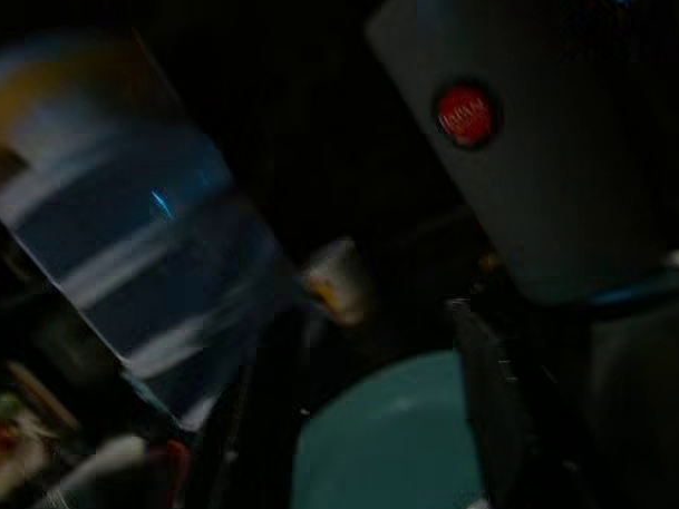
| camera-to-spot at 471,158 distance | 0.306 m |
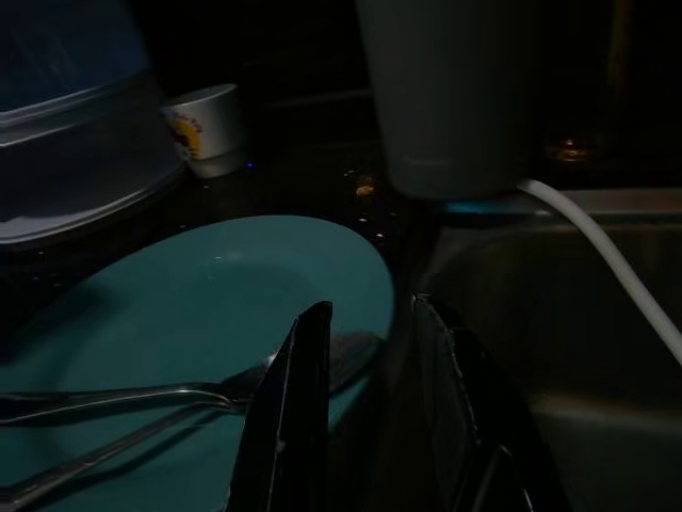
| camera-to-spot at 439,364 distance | 0.088 m |
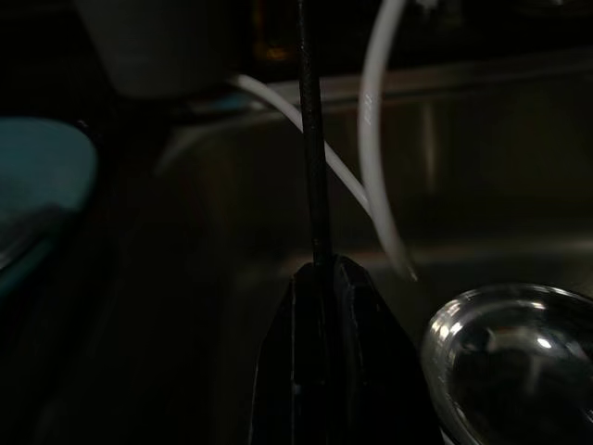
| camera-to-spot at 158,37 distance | 0.267 m |
